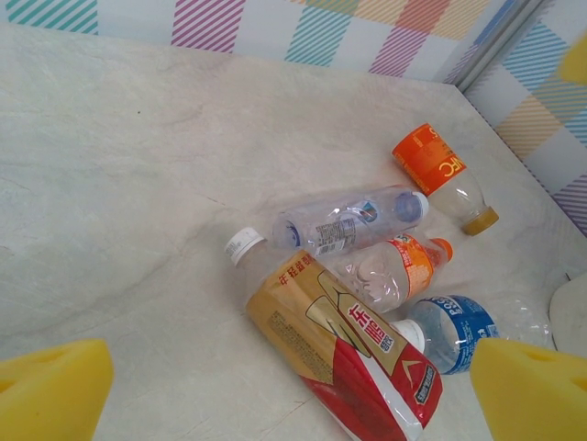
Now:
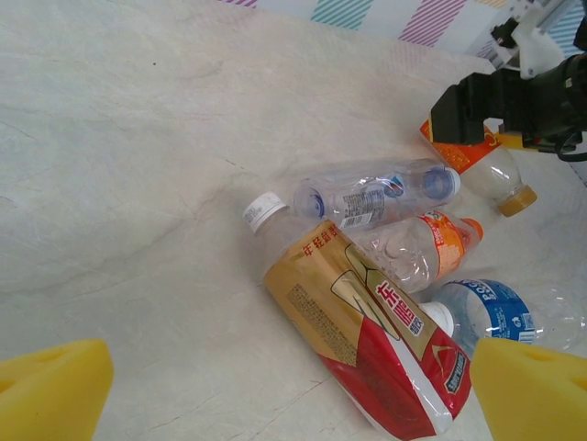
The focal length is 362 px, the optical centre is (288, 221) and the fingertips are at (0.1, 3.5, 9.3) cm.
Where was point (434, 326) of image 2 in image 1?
[404, 343]
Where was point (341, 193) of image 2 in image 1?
[315, 224]
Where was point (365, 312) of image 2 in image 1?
[338, 334]
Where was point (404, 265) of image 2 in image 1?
[377, 287]
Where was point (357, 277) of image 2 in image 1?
[329, 301]
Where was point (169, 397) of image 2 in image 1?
[161, 425]
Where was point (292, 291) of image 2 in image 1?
[272, 318]
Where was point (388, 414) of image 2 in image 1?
[365, 428]
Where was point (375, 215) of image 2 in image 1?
[348, 242]
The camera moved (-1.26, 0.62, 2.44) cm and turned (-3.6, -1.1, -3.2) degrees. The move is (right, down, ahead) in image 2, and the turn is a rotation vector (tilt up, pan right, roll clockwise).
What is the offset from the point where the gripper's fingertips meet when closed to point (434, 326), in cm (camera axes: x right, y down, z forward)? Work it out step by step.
Match in image 1: (404, 343)
Lens distortion: small
With the camera's turn undone = (404, 343) rotated by (3.6, 1.1, 3.2) degrees = (403, 325)
Disparity in x = 403 - 434 = -31 px
Pixels from centre = 403 - 288 = 115 px
Depth = (focal length * move right - pixels from centre * move ahead) / disparity = (362 * (-1.26) - 115 * 2.44) / (-31) = (-456.12 - 280.6) / (-31) = -736.72 / (-31) = 23.8 cm
Right of the camera = (x - centre x) * depth / focal length = (434 - 288) * 23.8 / 362 = 9.6 cm
Down from the camera = (y - centre y) * depth / focal length = (326 - 221) * 23.8 / 362 = 6.9 cm
Offset = (right, down, depth) - fingertips = (9.6, 6.9, 23.8) - (0.1, 3.5, 9.3) = (9.5, 3.4, 14.5) cm
Would the fingertips close on that exact spot? no
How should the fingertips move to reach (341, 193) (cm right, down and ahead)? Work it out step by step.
Match in image 1: (315, 224)
Lens distortion: small
With the camera's turn undone = (315, 224) rotated by (3.6, 1.1, 3.2) degrees = (322, 203)
Disparity in x = 322 - 341 = -19 px
Pixels from centre = 322 - 288 = 34 px
Depth = (focal length * move right - pixels from centre * move ahead) / disparity = (362 * (-1.26) - 34 * 2.44) / (-19) = (-456.12 - 82.96) / (-19) = -539.08 / (-19) = 28.4 cm
Right of the camera = (x - centre x) * depth / focal length = (341 - 288) * 28.4 / 362 = 4.2 cm
Down from the camera = (y - centre y) * depth / focal length = (193 - 221) * 28.4 / 362 = -2.2 cm
Offset = (right, down, depth) - fingertips = (4.2, -2.2, 28.4) - (0.1, 3.5, 9.3) = (4.1, -5.7, 19.1) cm
Would the fingertips close on that exact spot? no
